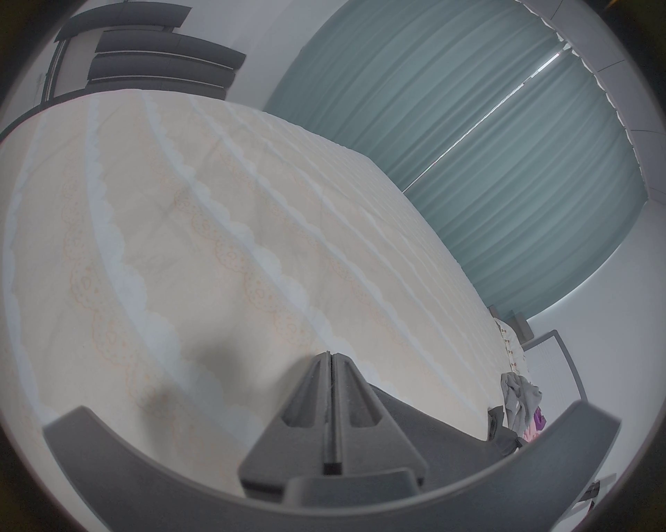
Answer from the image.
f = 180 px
(1) I want to know how far the point at (205, 133) is from the camera. Reply in plain English.
Solution: It's roughly 16.0 centimetres from the lens.
(2) Is the point at (487, 346) farther from the camera than the point at (302, 227), or is it the other way around? Reply in plain English.
Solution: The point at (487, 346) lies farther out.
(3) When you look at this picture and think about how far things are from the camera, which would you say is nearer, the point at (233, 132) or the point at (450, 174)? Reply in plain English.
Solution: The nearer one is the point at (233, 132).
